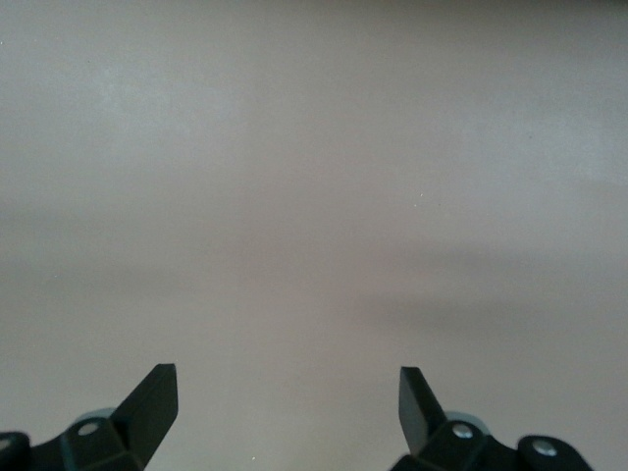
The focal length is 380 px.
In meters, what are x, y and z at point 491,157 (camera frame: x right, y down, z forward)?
(0.238, -0.108, 0.514)

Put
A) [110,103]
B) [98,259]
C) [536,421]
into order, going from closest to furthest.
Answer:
[110,103] → [98,259] → [536,421]

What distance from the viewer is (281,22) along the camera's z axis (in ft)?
1.58

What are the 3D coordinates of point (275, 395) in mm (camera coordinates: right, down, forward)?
(-64, 246, 586)

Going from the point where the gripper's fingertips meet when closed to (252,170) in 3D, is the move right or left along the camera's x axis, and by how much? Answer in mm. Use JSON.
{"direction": "left", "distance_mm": 76}

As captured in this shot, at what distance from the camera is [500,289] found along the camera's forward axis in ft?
1.80

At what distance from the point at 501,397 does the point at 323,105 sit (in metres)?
0.51

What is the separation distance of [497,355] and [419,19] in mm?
486

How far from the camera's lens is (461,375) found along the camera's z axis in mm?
574

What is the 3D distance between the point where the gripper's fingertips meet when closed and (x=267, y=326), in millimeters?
411

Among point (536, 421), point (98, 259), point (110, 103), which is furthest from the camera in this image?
point (536, 421)

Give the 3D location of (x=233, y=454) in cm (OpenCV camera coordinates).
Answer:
(-13.5, 35.1, 60.8)

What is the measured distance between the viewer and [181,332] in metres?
0.56

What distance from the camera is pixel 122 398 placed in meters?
0.59

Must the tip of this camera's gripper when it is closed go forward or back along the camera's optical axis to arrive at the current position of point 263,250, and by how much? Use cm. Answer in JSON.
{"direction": "forward", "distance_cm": 37.8}

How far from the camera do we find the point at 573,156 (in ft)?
1.68

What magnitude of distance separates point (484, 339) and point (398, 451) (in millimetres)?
229

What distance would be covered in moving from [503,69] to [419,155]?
0.503ft

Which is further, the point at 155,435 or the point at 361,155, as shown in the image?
the point at 361,155

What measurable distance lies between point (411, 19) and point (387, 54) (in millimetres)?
52

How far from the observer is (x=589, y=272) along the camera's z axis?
1.778 feet

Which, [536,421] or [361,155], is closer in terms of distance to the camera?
[361,155]

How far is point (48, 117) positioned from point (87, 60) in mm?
94

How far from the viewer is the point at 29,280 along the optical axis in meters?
0.55

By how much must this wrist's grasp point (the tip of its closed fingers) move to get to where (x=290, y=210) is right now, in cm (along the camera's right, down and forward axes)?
(-2.5, -9.7, 36.6)

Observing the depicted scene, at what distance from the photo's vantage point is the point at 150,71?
0.49m
